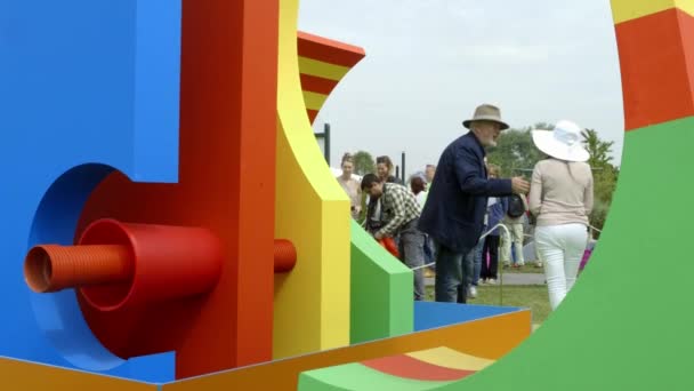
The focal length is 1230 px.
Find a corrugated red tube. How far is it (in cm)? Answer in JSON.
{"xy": [77, 266], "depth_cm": 475.0}
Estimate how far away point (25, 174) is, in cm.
540.4
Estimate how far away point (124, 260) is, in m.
4.854
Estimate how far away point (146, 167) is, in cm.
496.8
